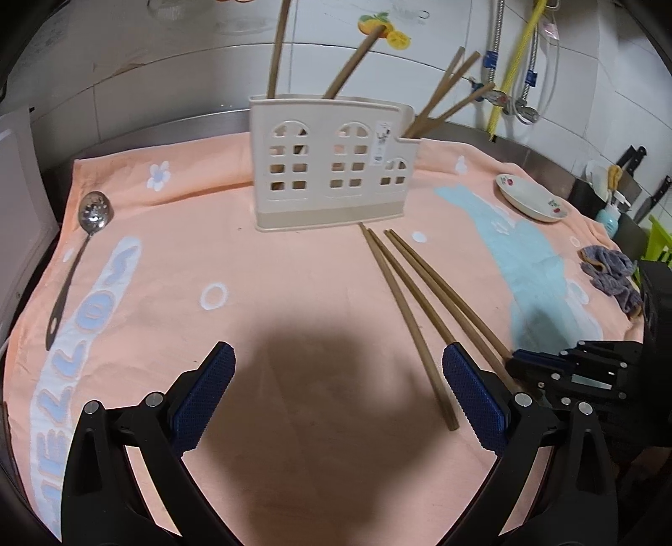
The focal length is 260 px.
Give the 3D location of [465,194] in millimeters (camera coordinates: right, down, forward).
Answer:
(240, -146, 433)

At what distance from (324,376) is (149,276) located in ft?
0.648

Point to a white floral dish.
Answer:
(531, 197)

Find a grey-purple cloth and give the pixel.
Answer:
(608, 273)

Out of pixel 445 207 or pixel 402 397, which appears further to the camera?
pixel 445 207

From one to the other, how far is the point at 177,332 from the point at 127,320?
5.9 cm

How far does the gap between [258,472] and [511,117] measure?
2.555ft

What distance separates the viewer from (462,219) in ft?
1.162

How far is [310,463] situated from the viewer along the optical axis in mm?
120

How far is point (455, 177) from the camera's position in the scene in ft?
1.576

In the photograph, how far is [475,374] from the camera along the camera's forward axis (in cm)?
8.1

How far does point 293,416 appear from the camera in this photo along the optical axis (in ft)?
0.463

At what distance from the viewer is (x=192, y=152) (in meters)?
0.304

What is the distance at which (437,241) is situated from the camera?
29.9 centimetres

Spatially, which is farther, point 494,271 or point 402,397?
point 494,271

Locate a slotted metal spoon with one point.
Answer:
(90, 219)

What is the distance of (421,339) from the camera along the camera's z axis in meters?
0.191

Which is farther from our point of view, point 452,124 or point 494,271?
point 452,124

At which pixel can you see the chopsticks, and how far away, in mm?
[399, 294], 224 mm

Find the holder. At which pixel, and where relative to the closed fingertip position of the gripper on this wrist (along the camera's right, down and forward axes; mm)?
(328, 167), offset (-10, -140, 117)

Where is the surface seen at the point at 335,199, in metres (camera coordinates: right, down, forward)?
(-0.003, -0.079, 0.277)

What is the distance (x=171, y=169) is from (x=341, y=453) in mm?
398
